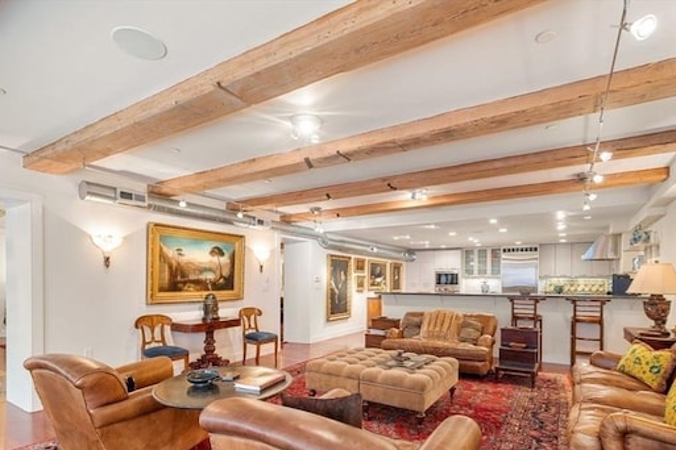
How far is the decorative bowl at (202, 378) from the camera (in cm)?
253.7
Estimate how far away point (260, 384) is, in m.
2.47
